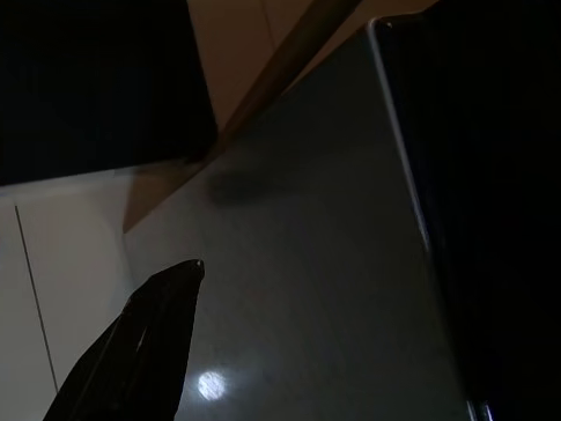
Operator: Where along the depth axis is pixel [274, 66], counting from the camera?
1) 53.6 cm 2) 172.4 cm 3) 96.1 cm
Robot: 1) 53.6 cm
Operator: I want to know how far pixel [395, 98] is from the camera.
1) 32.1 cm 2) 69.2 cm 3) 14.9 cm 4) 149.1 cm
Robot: 3) 14.9 cm
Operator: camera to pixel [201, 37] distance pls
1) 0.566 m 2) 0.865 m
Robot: 2) 0.865 m
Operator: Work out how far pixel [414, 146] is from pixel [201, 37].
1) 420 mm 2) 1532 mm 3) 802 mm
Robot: 3) 802 mm
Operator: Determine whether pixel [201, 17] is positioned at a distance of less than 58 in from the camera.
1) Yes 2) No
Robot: 1) Yes
